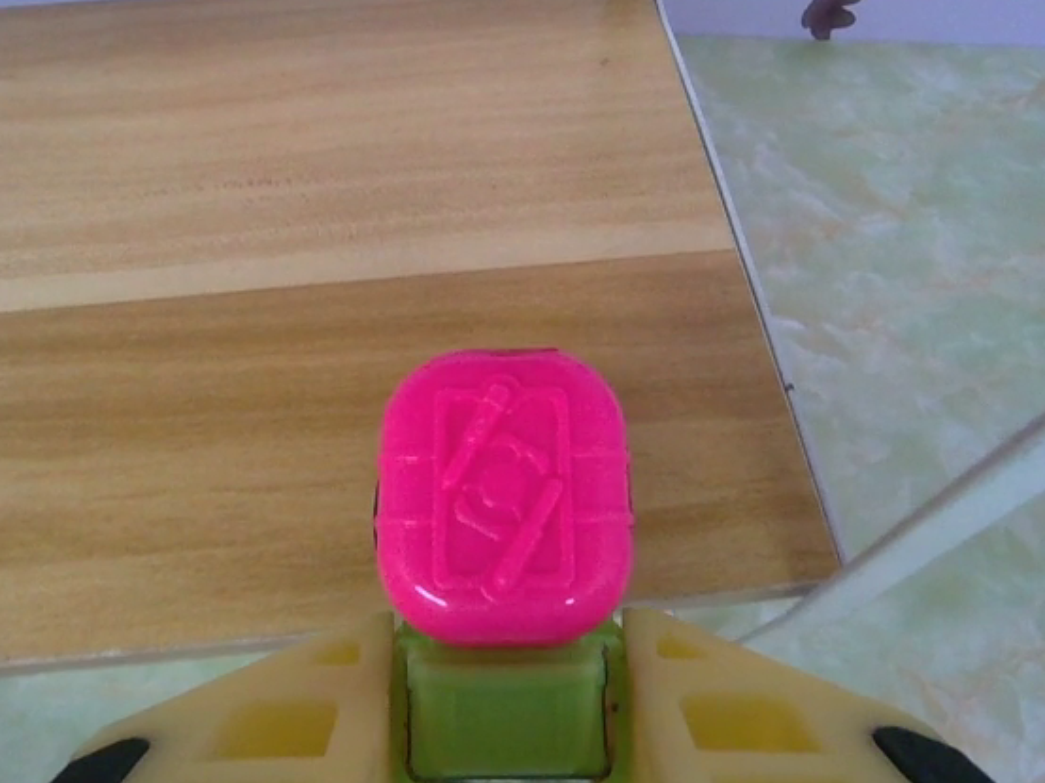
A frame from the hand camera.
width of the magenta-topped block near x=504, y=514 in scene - 2.5 cm.
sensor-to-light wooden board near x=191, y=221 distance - 18.1 cm.
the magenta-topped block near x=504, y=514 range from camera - 7.1 cm.
